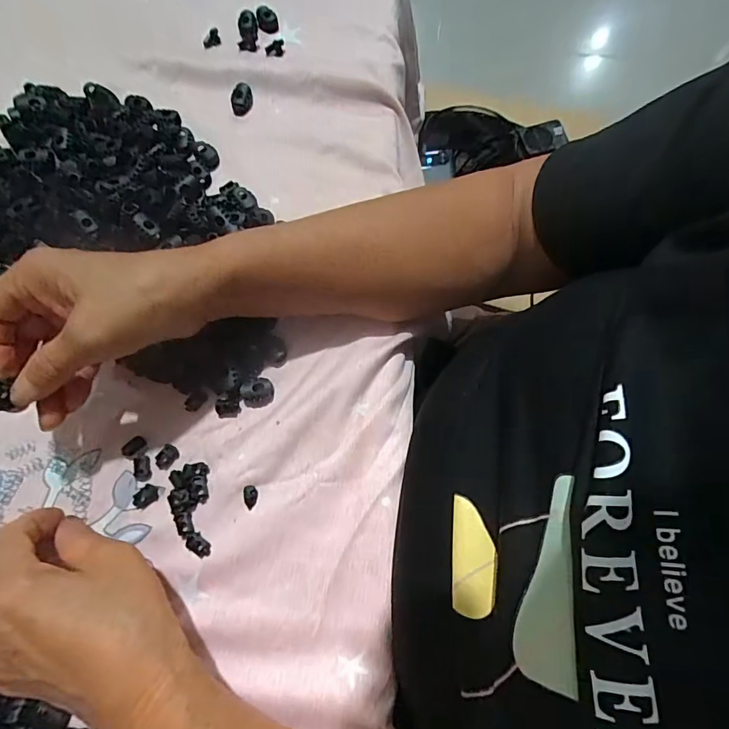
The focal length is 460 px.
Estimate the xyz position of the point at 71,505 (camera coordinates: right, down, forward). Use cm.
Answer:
(-19.7, 9.5, 30.7)

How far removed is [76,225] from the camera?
0.339 metres

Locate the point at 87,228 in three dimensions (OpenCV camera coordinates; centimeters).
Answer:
(-20.5, -10.1, 33.8)

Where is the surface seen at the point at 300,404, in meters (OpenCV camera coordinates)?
(-0.044, 0.028, 0.316)

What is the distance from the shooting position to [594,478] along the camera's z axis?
0.169 meters

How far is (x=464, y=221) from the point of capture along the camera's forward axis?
299 millimetres

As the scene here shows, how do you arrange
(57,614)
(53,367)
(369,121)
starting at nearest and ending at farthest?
(57,614) → (53,367) → (369,121)

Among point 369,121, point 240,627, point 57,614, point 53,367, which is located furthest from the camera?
point 369,121

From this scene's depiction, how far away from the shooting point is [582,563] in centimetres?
16.4

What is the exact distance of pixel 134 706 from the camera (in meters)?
0.209

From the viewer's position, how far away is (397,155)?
1.263 ft

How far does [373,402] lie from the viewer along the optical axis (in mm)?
317

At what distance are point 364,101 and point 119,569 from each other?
382 mm

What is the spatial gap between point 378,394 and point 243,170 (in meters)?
0.220

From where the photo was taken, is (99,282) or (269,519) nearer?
(99,282)

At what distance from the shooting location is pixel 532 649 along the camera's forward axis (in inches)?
7.14

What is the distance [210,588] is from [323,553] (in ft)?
0.242

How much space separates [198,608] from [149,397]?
0.471 ft

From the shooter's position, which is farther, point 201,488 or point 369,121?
point 369,121

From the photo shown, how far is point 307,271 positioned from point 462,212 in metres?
0.110

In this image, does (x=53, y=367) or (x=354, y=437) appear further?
(x=354, y=437)

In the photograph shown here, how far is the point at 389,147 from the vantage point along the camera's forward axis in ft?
1.248

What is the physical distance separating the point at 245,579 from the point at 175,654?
0.223 ft
